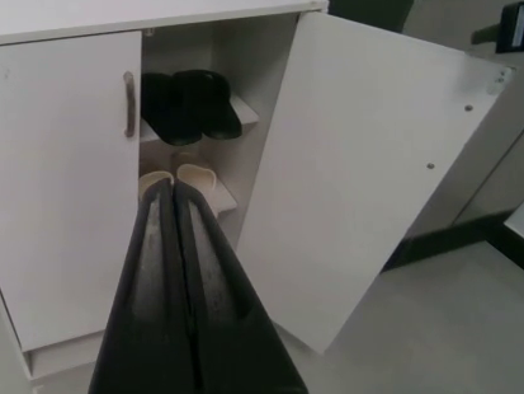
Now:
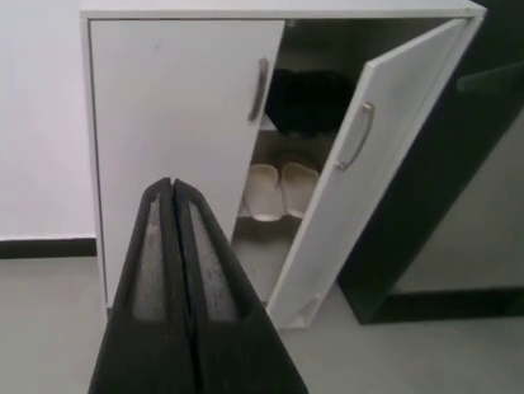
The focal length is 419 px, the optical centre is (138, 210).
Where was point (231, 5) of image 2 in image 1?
[80, 20]
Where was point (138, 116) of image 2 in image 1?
[3, 151]
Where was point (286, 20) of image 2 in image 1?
[142, 31]
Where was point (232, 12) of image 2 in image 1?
[82, 27]
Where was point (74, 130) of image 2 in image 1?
out of view
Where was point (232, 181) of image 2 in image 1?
[124, 200]
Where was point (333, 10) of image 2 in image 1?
[187, 16]
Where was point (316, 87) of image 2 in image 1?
[193, 89]
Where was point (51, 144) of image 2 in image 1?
out of view
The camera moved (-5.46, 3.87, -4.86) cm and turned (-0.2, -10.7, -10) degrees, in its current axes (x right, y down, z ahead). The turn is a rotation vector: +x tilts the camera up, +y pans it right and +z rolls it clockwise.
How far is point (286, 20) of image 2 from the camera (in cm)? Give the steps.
In image 1: (142, 31)
Lens distortion: small
Corrected for the turn = (142, 31) rotated by (0.2, 10.7, 10) degrees = (253, 35)
Shift in x = 253 − 286 = -33 px
Pixels from centre = 253 − 138 = 115 px
Depth = (focal length × move right − pixels from centre × move ahead) ÷ shift = (419 × (-5.46) − 115 × (-4.86)) ÷ (-33) = (-2287.74 − (-558.9)) ÷ (-33) = -1728.84 ÷ (-33) = 52.4 cm
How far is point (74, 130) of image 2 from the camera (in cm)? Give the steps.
In image 1: out of view, so can't triangulate
Depth by eye ≈ 93.6 cm
